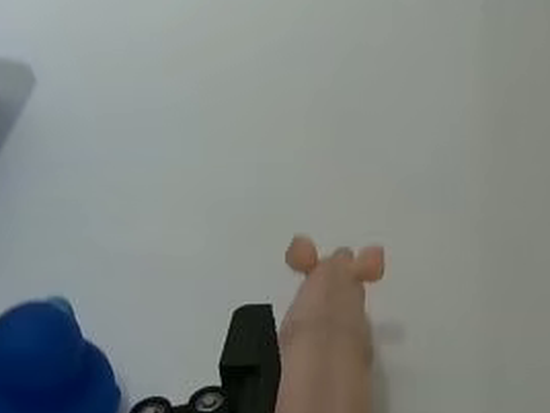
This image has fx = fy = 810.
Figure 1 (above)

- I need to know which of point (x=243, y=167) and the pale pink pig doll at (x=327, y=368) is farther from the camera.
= point (x=243, y=167)
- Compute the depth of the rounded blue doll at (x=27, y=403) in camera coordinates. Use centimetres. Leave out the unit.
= 24.7
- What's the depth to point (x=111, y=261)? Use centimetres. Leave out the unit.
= 31.3
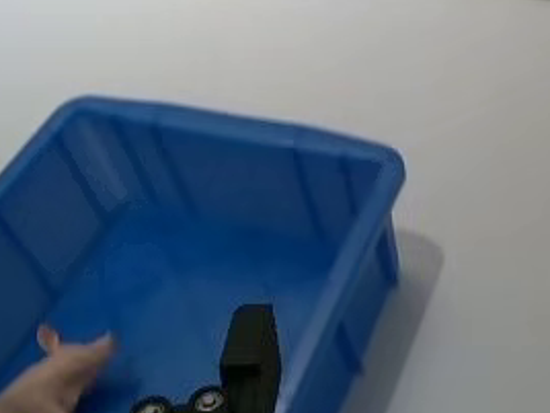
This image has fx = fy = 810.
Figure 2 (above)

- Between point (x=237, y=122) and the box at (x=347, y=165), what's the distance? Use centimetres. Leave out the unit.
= 6.0
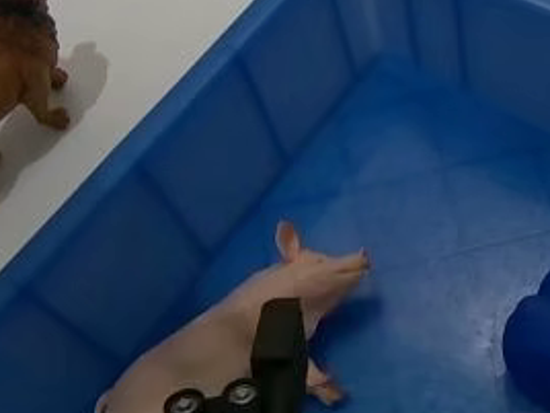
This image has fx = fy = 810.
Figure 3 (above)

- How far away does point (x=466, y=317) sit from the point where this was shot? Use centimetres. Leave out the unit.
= 27.6
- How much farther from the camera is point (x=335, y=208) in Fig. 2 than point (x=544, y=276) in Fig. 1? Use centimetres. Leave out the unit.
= 8.0
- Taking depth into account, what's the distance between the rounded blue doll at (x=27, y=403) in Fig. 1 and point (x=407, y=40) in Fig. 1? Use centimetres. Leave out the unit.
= 23.8
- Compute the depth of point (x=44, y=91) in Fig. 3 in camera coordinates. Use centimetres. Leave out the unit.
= 34.0
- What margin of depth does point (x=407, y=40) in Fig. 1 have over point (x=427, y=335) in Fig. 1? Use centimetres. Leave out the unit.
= 10.1
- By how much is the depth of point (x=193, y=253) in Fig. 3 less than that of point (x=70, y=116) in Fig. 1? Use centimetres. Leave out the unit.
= 6.0
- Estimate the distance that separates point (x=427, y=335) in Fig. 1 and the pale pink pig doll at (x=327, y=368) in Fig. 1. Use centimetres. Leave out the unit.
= 7.0
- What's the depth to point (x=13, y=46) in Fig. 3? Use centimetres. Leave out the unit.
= 32.0
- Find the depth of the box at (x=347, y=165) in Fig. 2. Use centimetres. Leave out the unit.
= 35.7
